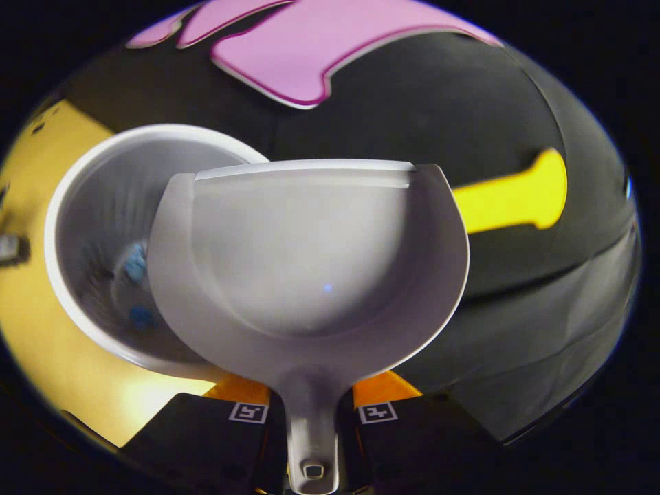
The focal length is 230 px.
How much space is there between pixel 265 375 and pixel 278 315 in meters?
0.05

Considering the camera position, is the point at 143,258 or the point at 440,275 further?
the point at 143,258

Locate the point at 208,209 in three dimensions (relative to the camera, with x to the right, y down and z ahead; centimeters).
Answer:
(-8.7, -3.2, 13.9)

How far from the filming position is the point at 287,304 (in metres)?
0.14

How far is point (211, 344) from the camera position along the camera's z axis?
93 millimetres

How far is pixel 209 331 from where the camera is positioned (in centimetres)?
10.1

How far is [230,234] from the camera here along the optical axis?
140mm

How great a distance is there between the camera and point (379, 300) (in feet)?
0.46

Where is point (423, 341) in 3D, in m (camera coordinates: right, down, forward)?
(0.050, 0.055, 0.098)

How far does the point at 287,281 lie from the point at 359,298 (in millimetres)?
48

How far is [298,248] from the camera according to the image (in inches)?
5.61

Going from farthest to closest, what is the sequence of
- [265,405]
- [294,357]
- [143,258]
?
[143,258] → [294,357] → [265,405]

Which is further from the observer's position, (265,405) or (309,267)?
(309,267)

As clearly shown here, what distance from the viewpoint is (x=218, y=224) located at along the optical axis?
13.9 centimetres

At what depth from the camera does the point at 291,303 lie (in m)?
0.14

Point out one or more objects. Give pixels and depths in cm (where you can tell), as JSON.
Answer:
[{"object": "white garbage bin", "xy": [102, 227]}, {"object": "black booth wall", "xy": [418, 103]}, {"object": "grey dustpan", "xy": [308, 268], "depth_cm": 14.2}]

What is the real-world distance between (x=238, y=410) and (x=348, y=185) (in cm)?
15.7

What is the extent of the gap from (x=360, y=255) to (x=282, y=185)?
0.08 metres
